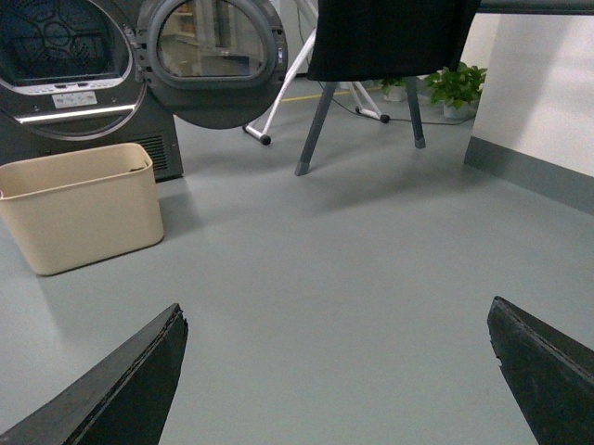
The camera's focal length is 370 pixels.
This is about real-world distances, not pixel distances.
Operator: Determine the distance from pixel (x=50, y=293) to pixel (x=493, y=340).
Robot: Approx. 40.9 inches
Operator: Of pixel (x=134, y=388) and pixel (x=50, y=293), which is a longer way from the camera?
Robot: Pixel (x=50, y=293)
Operator: Pixel (x=36, y=265) and pixel (x=493, y=340): which of them is farther from the lens?
Robot: Pixel (x=36, y=265)
